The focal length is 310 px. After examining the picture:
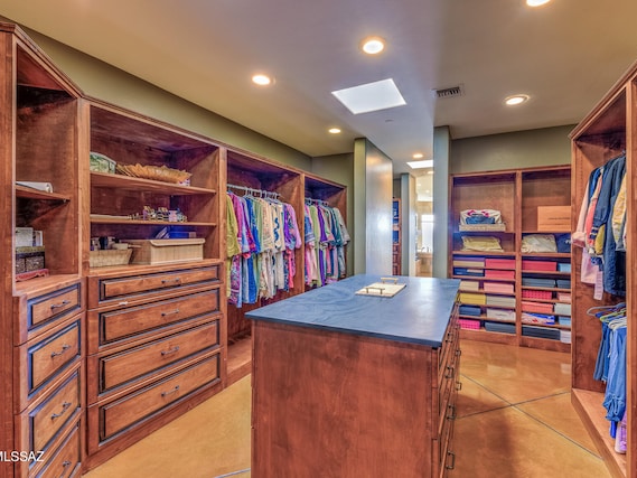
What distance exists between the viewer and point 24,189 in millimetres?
1310

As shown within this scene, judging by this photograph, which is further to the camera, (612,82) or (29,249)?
(612,82)

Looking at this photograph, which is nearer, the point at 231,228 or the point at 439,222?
the point at 231,228

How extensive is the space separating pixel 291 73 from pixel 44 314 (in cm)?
224

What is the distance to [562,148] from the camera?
3.79 meters

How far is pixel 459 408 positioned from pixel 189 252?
238cm

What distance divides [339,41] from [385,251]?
3.55m

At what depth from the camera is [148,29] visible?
1.87m

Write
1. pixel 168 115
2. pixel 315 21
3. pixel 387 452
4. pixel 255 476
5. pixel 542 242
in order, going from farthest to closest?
pixel 542 242 > pixel 168 115 > pixel 315 21 > pixel 255 476 > pixel 387 452

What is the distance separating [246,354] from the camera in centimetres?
304

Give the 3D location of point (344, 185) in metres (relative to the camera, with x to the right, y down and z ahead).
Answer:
(0.39, -0.83, 4.82)

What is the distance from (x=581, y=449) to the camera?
1966 mm

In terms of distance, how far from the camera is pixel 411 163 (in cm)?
611

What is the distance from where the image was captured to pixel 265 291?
10.5 feet

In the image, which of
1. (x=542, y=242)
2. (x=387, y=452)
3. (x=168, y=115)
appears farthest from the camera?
(x=542, y=242)

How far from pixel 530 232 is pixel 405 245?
351cm

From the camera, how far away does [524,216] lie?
398 centimetres

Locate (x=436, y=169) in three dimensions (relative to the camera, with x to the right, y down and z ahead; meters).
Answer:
(1.44, -0.86, 3.93)

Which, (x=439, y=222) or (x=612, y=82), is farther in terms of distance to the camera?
(x=439, y=222)

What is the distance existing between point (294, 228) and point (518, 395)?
100 inches

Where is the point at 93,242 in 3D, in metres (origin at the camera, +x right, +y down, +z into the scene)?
(-1.52, 0.02, 2.03)

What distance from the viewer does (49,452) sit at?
134 cm

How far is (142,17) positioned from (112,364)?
6.67 ft
